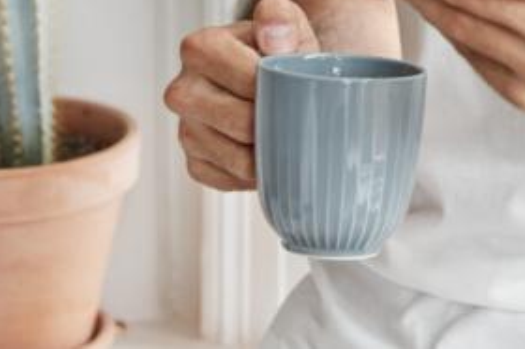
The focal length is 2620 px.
To grasp the ceramic mug at x=336, y=149, what opening width is needed? 0.09 m
